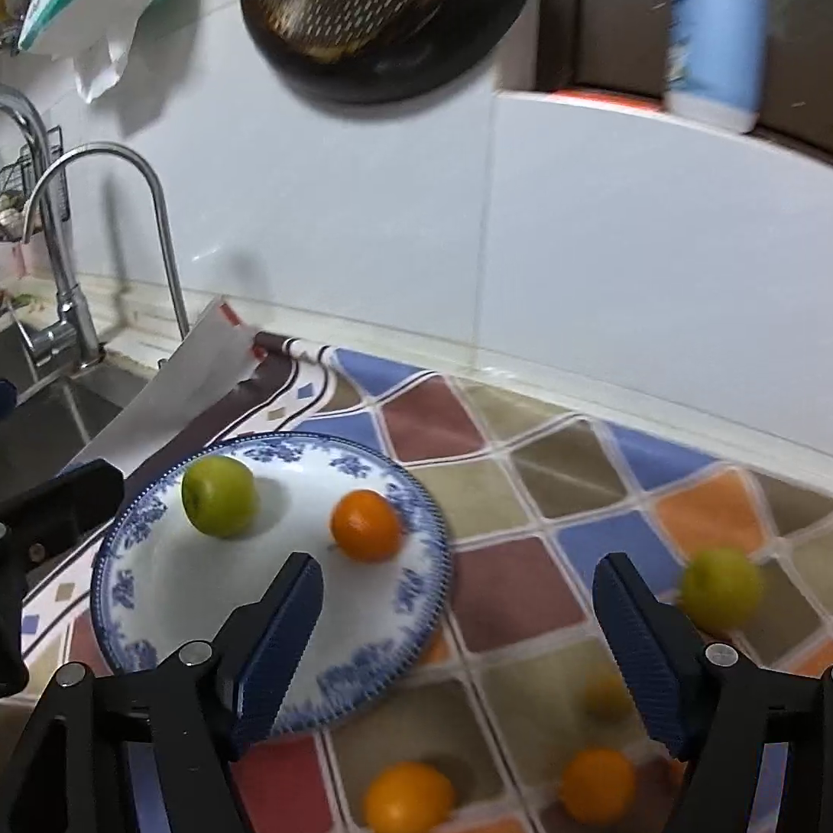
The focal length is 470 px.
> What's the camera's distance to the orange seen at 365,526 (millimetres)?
From the lens, the orange seen at 365,526 is about 244 millimetres away.
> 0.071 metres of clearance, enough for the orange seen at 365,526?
Yes
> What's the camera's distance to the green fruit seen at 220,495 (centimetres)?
From the lens, the green fruit seen at 220,495 is about 24.6 centimetres away.
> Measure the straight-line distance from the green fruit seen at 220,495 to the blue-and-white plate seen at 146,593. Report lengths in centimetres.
The green fruit seen at 220,495 and the blue-and-white plate seen at 146,593 sit about 7.7 centimetres from each other.
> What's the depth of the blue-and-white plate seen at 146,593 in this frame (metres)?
The estimated depth of the blue-and-white plate seen at 146,593 from the camera is 0.219 metres.
